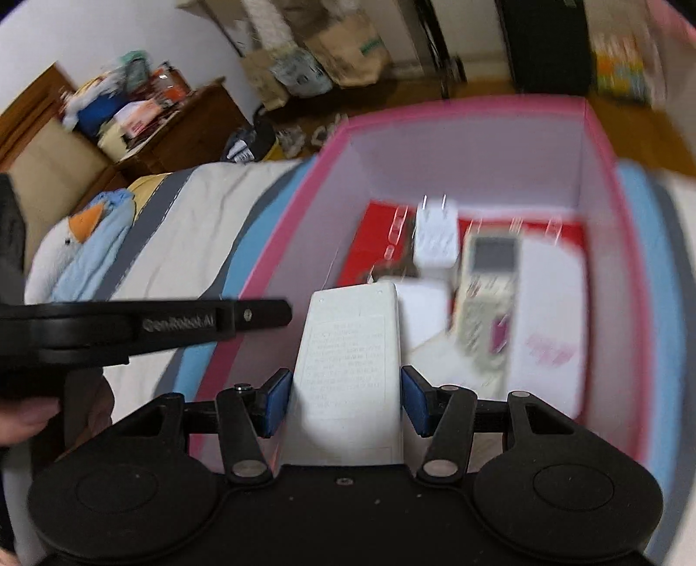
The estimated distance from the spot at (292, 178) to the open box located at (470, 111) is 308 millimeters.
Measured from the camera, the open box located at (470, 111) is 192 millimeters away.
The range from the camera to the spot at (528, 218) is 233 millimeters.
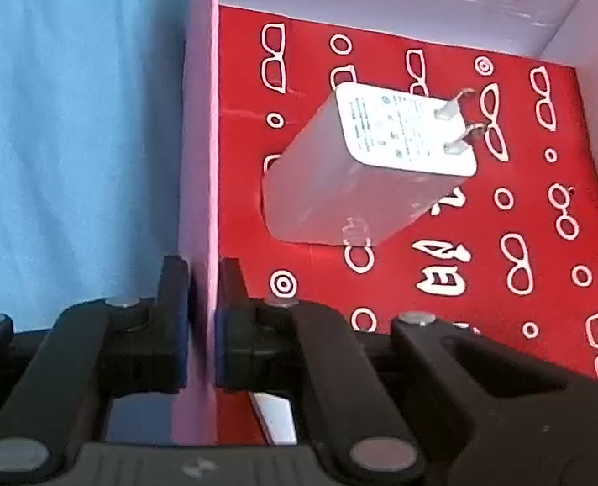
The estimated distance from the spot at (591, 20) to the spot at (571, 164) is 73 millimeters.
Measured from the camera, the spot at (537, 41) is 305 millimeters away.
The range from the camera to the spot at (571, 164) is 286 millimeters.
